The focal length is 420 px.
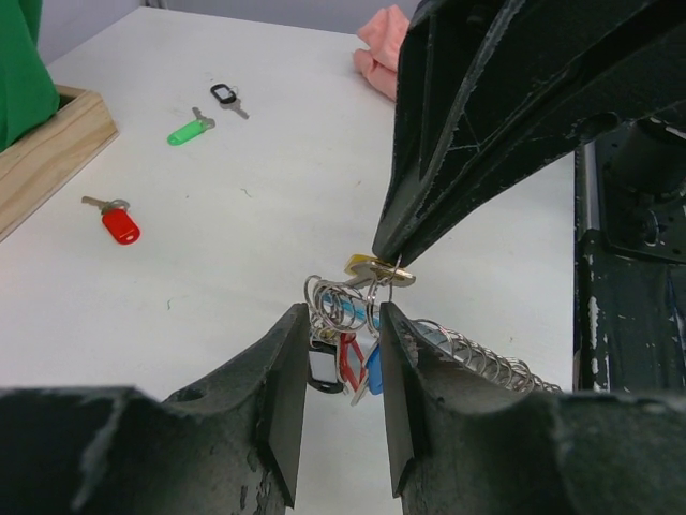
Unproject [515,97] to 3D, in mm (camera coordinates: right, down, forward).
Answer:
(38, -36, 94)

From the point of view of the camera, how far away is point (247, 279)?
34.6 centimetres

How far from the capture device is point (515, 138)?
0.104 meters

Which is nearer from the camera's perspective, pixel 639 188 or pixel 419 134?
pixel 419 134

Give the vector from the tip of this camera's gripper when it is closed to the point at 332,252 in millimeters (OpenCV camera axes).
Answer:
(-12, -23, 215)

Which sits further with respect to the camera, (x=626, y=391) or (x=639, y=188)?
(x=639, y=188)

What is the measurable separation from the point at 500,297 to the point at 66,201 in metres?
0.414

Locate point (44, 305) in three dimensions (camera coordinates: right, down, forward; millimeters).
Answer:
(-245, 39, 332)

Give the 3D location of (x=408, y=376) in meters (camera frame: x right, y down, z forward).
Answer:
(0.012, 0.024, 0.084)

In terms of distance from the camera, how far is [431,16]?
12.1cm

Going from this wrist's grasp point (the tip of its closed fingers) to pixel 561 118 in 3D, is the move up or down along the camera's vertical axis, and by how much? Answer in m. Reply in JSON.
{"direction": "up", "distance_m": 0.051}

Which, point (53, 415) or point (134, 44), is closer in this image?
point (53, 415)

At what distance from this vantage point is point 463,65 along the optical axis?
0.406 ft

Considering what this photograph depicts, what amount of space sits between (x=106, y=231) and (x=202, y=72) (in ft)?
0.945

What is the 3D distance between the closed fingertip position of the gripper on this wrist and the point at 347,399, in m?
0.154

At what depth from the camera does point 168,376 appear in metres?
0.294

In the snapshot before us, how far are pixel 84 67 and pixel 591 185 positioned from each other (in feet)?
2.152

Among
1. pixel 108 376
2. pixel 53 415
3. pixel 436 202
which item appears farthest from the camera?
pixel 108 376

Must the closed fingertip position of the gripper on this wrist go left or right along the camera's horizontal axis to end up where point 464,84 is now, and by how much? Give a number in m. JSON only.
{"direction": "right", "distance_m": 0.029}

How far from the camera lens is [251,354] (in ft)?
0.321

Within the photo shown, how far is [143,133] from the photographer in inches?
18.74

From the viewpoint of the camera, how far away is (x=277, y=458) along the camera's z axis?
8.1 cm

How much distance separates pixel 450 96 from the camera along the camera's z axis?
4.93 inches

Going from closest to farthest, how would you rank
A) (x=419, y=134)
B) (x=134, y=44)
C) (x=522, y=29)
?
1. (x=522, y=29)
2. (x=419, y=134)
3. (x=134, y=44)

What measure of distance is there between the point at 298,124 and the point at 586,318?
1.159ft

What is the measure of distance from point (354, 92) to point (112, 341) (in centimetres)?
39.0
